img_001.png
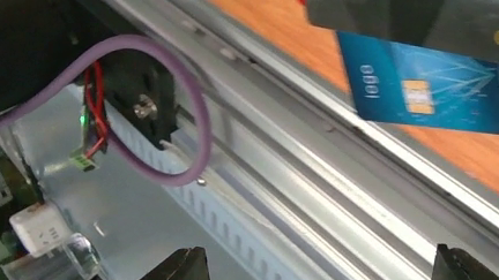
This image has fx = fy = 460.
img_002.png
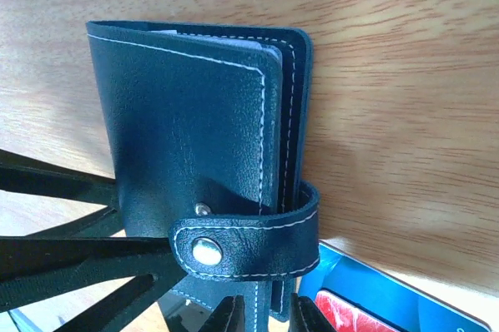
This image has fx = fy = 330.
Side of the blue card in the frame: right.
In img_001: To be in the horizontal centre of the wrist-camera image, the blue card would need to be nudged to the left.
